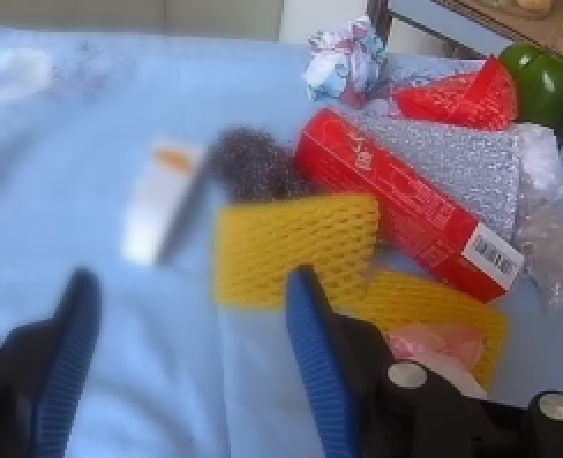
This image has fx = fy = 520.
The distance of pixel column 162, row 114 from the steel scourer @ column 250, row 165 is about 4.6 in.
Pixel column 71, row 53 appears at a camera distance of 14.5 in.
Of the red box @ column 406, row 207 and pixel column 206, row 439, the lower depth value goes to pixel column 206, row 439.
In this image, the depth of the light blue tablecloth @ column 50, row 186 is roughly 11.0 in.
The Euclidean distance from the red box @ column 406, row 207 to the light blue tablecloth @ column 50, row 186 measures 7.8 in.
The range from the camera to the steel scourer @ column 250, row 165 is 10.4 in.
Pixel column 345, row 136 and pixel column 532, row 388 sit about 6.6 in from each other.
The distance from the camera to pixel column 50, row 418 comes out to 3.0 in.
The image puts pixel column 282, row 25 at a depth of 48.4 in.
